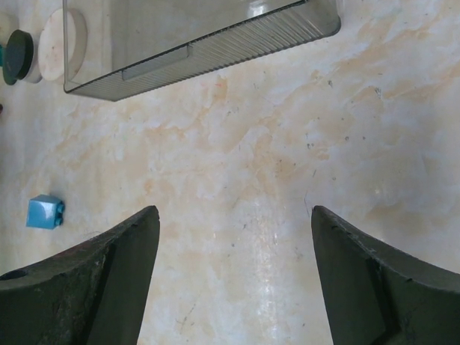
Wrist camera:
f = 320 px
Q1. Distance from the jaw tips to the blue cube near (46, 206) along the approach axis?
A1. About 121 mm

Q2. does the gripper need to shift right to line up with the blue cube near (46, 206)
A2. No

